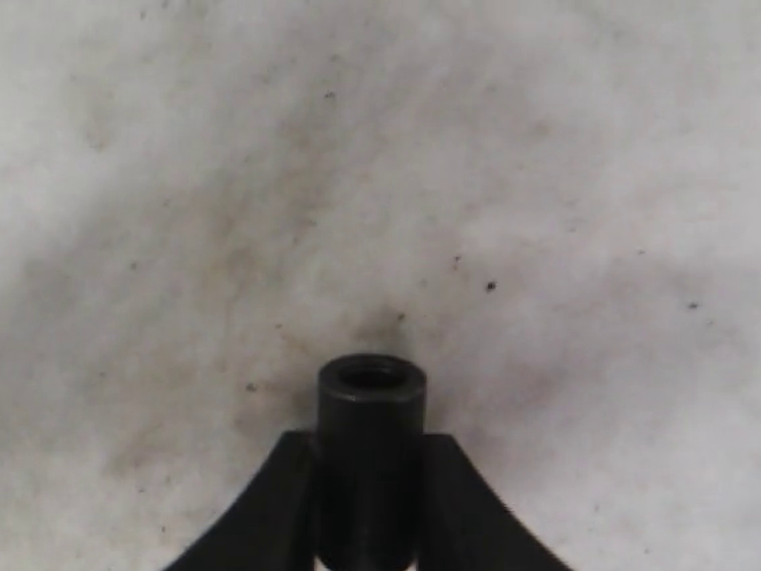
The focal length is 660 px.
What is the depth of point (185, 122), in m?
0.105
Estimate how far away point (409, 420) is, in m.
0.101
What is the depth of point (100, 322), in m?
0.111
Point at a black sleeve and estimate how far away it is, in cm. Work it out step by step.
Position in the image: (371, 403)
Endpoints: (321, 466), (419, 469)
Apparent size = √((419 − 321)² + (469 − 466)²) = 98 px
Real size ≈ 1.5 cm
Distance = focal length × real size ÷ apparent size = 660 × 1.5 ÷ 98 = 10.1 cm
